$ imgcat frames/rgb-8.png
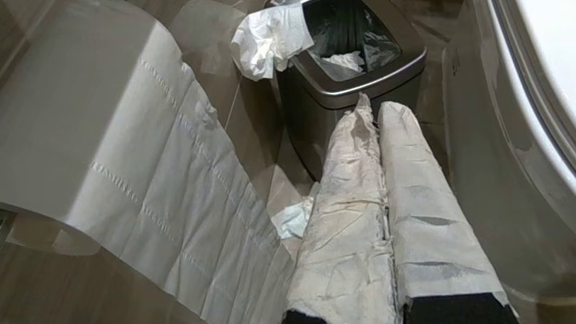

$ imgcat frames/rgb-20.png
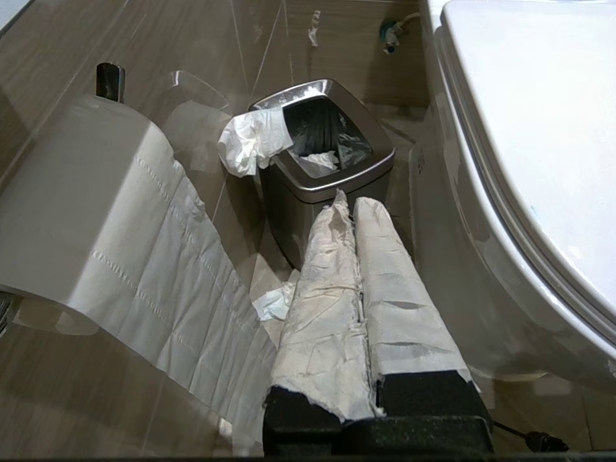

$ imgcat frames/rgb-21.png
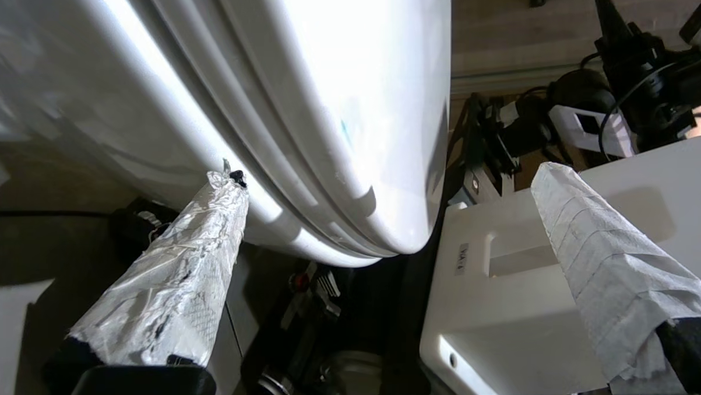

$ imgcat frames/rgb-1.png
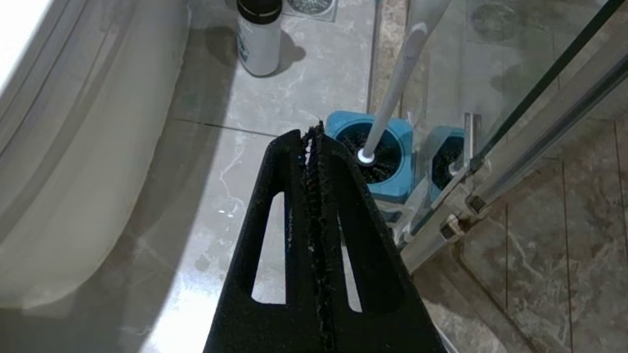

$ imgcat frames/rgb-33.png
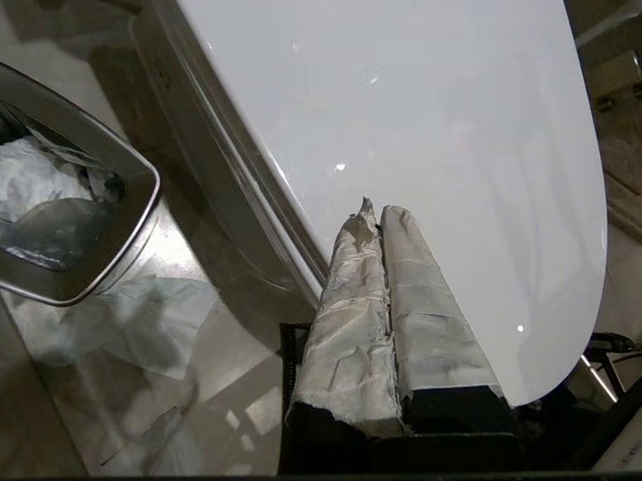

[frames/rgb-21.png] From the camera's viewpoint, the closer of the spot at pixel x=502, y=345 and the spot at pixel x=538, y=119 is the spot at pixel x=502, y=345.
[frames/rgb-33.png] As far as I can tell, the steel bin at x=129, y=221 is 17.1 inches from the camera.
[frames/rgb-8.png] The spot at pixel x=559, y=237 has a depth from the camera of 16.2 inches.
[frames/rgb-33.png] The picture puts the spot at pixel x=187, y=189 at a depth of 29.9 inches.
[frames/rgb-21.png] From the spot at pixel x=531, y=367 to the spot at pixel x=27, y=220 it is 22.8 inches.
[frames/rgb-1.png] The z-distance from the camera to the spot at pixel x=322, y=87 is 30.0 inches.
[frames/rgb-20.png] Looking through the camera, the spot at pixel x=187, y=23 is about 17.2 inches away.
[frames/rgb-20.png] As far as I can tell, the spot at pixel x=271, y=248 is 32.0 inches from the camera.
